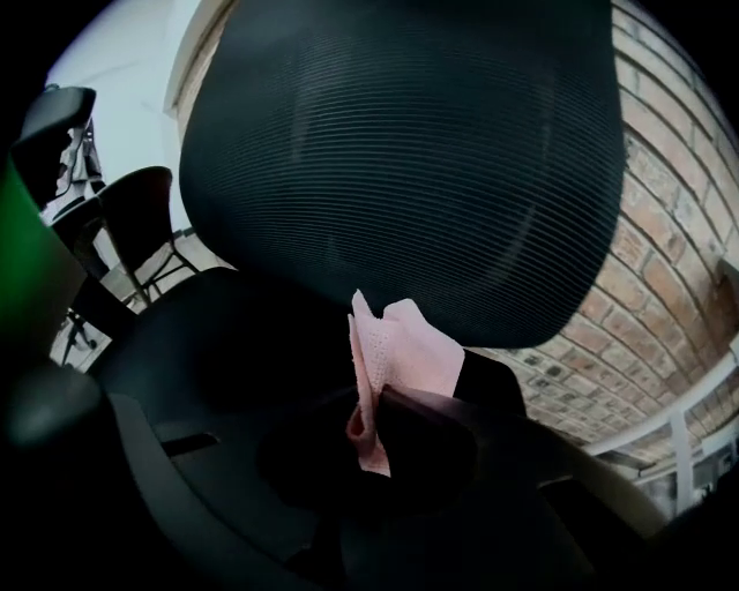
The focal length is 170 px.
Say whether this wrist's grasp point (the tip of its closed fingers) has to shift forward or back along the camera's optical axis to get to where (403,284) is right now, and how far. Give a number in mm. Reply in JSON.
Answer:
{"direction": "forward", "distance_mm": 28}

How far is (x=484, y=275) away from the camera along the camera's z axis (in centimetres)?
10.6

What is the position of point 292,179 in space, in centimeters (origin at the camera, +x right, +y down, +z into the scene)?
(-6.0, -8.4, 10.9)

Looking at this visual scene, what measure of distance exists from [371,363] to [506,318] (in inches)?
4.43

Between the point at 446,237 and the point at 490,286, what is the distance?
4.9 cm

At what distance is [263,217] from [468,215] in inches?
6.44

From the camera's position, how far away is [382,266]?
0.13 metres

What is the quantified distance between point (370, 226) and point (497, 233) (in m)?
0.08

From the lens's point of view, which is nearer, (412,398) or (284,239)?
(412,398)

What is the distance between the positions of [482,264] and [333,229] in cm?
10.7

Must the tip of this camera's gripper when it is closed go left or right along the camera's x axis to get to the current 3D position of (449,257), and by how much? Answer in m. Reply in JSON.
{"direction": "right", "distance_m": 0.057}

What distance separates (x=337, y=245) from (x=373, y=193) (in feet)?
0.16

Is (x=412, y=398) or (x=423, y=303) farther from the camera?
(x=423, y=303)

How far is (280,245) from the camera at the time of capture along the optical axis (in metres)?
0.15

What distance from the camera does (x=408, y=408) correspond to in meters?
0.07

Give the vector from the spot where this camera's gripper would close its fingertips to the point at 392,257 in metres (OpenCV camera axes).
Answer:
(0.020, -0.078, 0.017)

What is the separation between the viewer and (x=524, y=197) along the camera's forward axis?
2.78 inches

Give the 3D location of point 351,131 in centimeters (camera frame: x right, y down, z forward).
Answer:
(-1.3, -9.4, 7.9)

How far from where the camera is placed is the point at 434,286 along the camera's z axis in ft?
0.41

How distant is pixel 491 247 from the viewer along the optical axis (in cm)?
9.4

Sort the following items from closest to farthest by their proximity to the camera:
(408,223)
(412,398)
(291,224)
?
(412,398)
(408,223)
(291,224)

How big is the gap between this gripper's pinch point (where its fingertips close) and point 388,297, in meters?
0.07

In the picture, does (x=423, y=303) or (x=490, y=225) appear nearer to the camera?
(x=490, y=225)

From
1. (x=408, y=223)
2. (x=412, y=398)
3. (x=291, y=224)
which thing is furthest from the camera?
(x=291, y=224)

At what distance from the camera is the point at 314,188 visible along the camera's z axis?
0.11m

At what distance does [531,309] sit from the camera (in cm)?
10.5

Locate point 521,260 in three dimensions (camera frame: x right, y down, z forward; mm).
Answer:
(94, -20, 90)
